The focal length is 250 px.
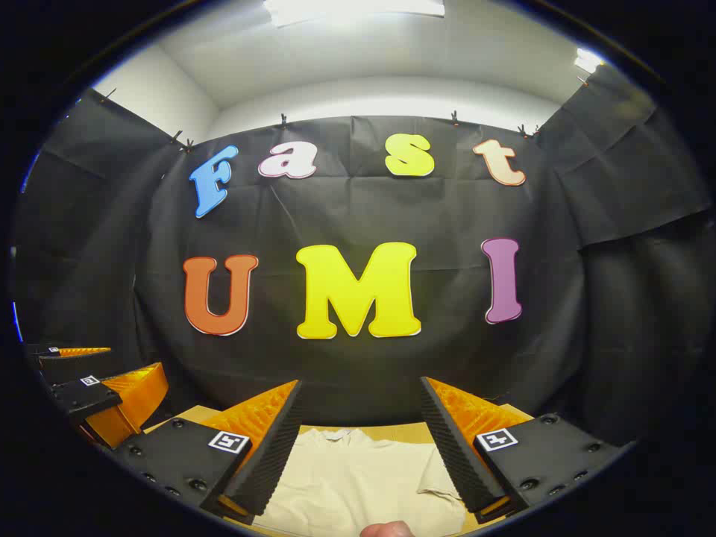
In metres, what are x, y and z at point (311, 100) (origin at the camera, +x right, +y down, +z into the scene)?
(-0.246, -0.991, 0.931)

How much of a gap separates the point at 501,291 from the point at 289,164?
0.908 metres

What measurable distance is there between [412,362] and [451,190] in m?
0.667

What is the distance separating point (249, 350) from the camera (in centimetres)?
65.7

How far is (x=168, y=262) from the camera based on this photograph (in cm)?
69.7

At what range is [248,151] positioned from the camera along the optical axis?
81.3 centimetres

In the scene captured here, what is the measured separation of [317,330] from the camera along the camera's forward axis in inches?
26.18

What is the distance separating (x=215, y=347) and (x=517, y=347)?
1.015 m

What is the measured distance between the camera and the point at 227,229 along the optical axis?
743mm

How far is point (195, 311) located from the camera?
2.231 ft

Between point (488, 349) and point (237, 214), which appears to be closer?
point (488, 349)

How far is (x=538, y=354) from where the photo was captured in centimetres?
61.7

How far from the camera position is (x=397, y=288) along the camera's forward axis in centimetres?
67.9

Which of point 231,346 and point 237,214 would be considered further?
point 237,214

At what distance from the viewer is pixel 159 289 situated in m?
0.667

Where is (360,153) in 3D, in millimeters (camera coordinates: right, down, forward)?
(8, -502, 822)

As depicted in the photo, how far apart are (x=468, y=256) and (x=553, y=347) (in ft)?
1.723

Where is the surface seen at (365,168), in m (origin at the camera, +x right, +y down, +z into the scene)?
(0.027, -0.418, 0.809)

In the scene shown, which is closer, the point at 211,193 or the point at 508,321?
the point at 508,321

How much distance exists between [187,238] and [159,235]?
5.29 inches

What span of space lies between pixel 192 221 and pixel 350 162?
0.658 meters
